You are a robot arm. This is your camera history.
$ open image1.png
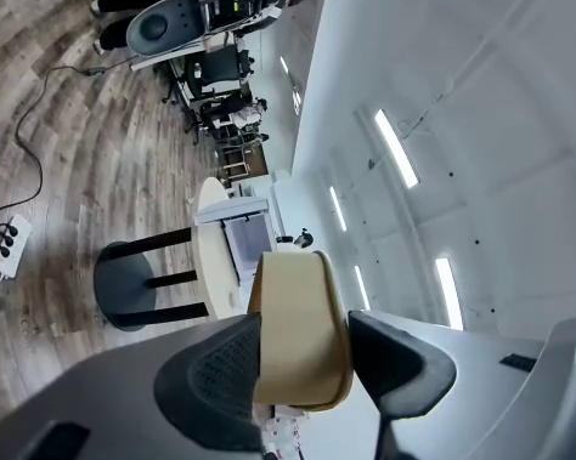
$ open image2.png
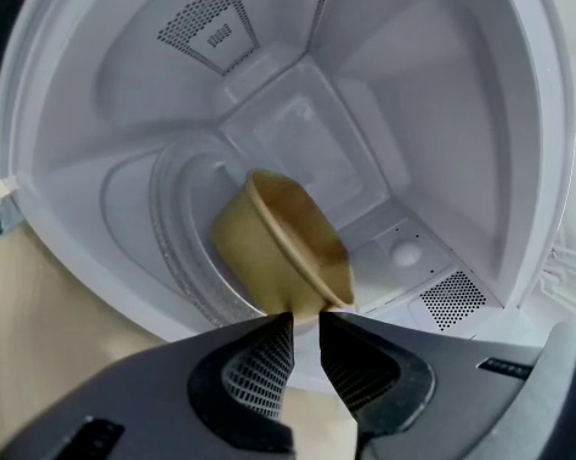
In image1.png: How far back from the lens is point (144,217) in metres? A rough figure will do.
1.3 metres.
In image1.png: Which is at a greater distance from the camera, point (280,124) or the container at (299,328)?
Point (280,124).
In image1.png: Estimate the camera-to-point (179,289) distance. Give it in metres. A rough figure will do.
1.6 metres.
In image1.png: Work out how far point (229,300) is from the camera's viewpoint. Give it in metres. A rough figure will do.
0.7 metres.
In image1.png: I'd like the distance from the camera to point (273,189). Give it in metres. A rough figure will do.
5.1 metres.
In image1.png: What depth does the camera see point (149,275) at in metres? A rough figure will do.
1.2 metres.
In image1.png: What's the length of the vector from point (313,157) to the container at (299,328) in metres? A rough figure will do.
5.3 metres.
